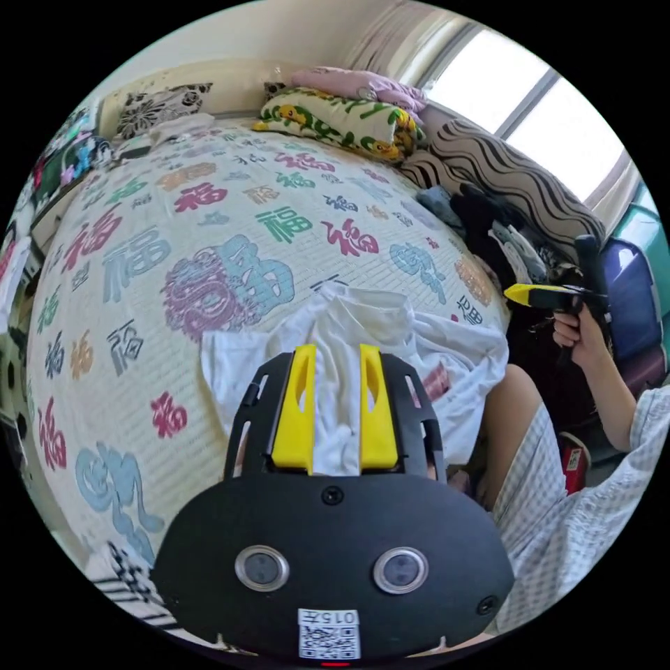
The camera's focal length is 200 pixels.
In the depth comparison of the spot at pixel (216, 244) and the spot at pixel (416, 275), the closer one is the spot at pixel (216, 244).
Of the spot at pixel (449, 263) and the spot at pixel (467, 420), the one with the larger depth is the spot at pixel (449, 263).
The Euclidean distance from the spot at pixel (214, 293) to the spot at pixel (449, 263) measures 59 cm.
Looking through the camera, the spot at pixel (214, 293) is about 24 cm away.
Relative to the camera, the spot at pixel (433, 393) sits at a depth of 27 cm.
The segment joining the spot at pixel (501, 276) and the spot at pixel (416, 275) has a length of 50 cm.
